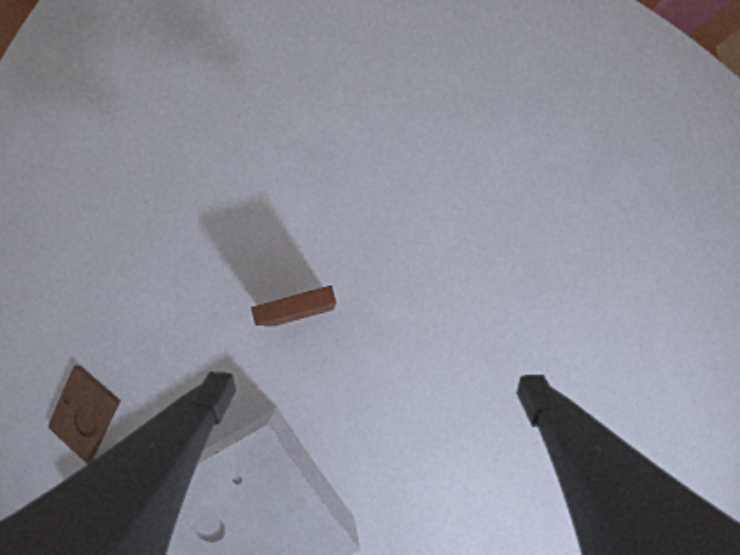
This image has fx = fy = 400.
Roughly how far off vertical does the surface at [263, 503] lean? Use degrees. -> Roughly 90 degrees
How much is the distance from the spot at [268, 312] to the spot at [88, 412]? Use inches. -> Roughly 9.0 inches
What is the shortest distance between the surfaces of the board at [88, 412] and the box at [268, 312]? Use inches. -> Roughly 6.4 inches
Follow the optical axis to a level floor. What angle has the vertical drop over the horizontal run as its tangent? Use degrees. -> Roughly 80 degrees
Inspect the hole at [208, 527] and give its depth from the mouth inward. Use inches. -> Roughly 0.2 inches
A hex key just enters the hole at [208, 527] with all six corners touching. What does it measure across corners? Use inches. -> Roughly 1.1 inches
